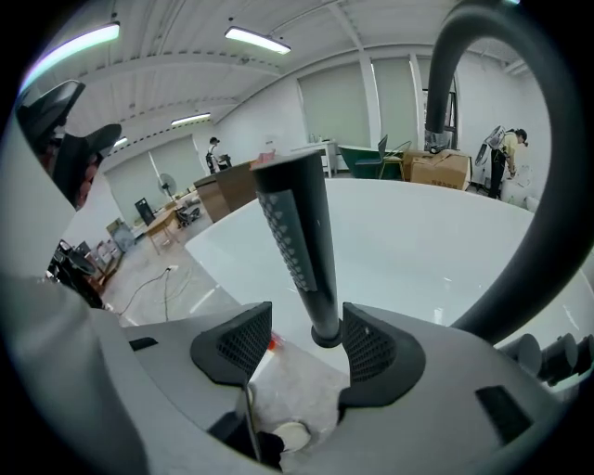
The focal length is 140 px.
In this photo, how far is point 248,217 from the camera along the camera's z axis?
1.808 feet

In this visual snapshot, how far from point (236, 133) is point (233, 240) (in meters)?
5.546

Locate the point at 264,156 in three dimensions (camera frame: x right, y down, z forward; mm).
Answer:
(-967, -2065, 3335)

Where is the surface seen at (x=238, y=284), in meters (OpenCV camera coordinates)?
(-0.128, 0.098, 0.258)

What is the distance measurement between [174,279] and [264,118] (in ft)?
14.685

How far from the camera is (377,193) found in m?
0.565

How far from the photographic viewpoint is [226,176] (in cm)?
129.2

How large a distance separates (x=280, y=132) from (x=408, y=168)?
3328 mm

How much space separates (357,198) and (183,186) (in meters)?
6.234

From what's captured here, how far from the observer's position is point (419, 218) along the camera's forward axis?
1.387ft

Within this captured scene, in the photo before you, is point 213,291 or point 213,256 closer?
point 213,256

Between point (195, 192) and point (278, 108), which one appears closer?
point (278, 108)

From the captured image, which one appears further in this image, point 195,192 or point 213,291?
point 195,192

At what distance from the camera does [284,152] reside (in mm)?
3721

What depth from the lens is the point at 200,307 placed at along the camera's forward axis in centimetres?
84.7

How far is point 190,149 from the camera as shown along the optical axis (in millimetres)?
4081

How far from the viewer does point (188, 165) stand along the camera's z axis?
165.73 inches

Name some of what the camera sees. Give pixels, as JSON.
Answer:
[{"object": "wand", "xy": [295, 246]}]
